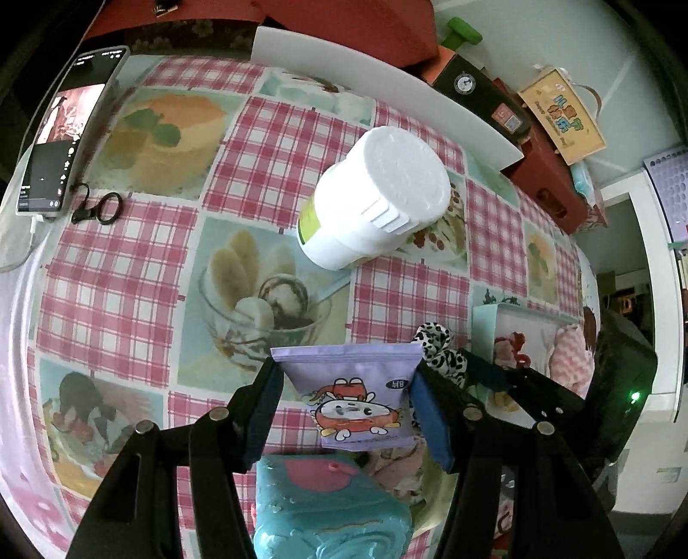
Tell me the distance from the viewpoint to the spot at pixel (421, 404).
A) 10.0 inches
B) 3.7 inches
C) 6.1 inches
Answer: B
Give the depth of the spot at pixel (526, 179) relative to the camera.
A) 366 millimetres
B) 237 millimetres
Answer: A
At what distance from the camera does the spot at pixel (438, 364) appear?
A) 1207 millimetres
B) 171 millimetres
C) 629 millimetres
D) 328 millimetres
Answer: B
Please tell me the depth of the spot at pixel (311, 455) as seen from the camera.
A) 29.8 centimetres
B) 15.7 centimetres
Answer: B
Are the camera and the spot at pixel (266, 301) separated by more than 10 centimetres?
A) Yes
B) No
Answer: A
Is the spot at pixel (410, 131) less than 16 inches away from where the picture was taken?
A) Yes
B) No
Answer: A
